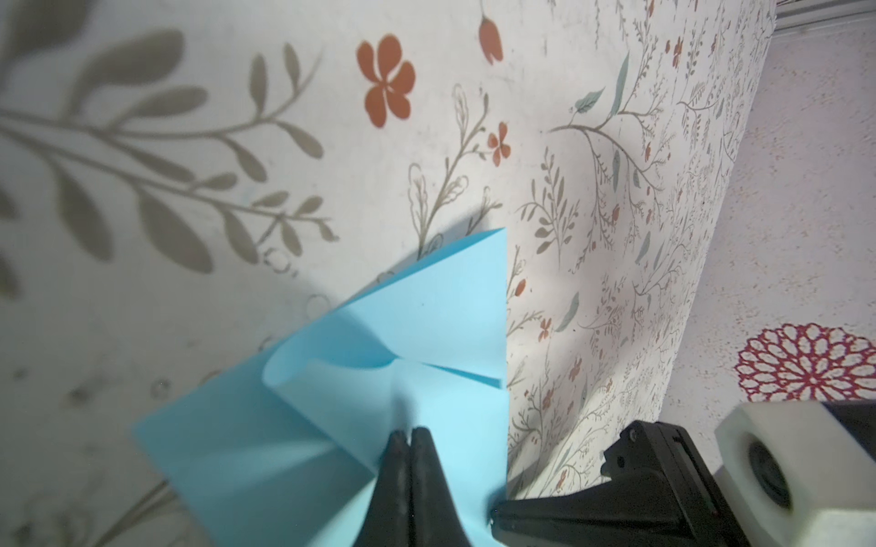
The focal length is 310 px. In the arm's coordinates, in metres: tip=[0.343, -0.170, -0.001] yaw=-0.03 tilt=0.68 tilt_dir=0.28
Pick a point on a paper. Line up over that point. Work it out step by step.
Paper: pixel (266, 449)
Spot straight below the gripper: (400, 437)
Error right in the image ≈ -0.038 m
Error up in the image ≈ 0.020 m, after correcting for the viewing angle (in raw pixels, the point is below the landing spot)
Image right, in the arm's axes = (cos(yaw), sin(yaw)) = (cos(-0.03), sin(-0.03)) = (1.000, -0.030)
Image up, in the arm's axes = (-sin(yaw), cos(yaw)) = (0.030, 1.000)
Move = error right × image right + error up × image up = -0.038 × (1.000, -0.030) + 0.020 × (0.030, 1.000) = (-0.037, 0.021) m
Target = tip + move = (0.343, -0.170) + (-0.037, 0.021) = (0.306, -0.149) m
Distance to move = √((-0.037)² + 0.021²) = 0.043 m
Lined up before moving (within 0.02 m)? 0.043 ≥ 0.02, so no
